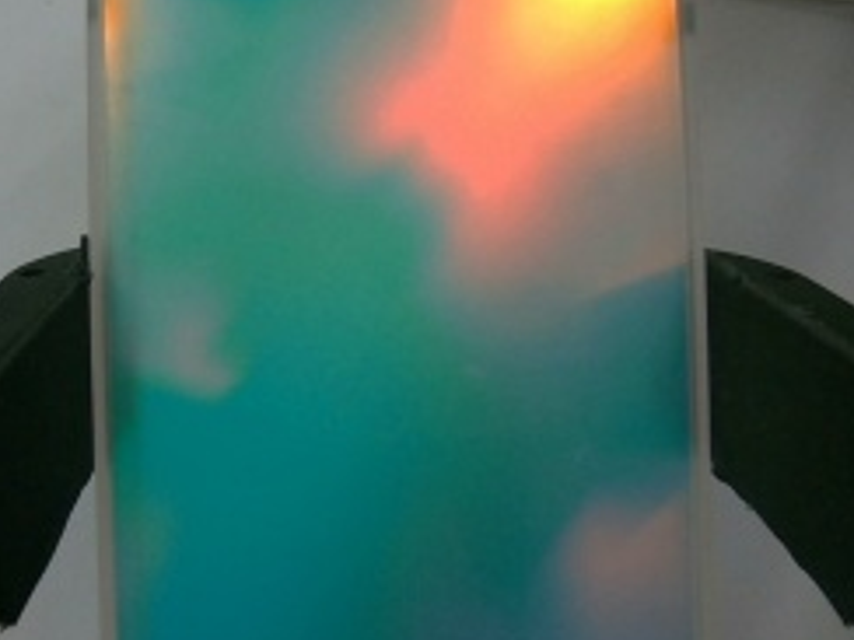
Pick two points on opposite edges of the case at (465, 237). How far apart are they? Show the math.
Physical size: about 6.3 cm
Opposite edges: (103, 237), (687, 237)
Size in pixels = 687 - 103 = 584 px
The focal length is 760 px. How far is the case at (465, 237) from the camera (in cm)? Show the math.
Depth = focal length * physical size / size in pixels = 760 * 6.3 / 584 = 8.2 cm
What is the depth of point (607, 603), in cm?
8.2
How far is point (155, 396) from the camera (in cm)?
8.2
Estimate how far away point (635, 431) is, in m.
0.083
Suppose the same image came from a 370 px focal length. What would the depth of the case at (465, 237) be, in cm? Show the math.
Depth = focal length * physical size / size in pixels = 370 * 6.3 / 584 = 4.0 cm
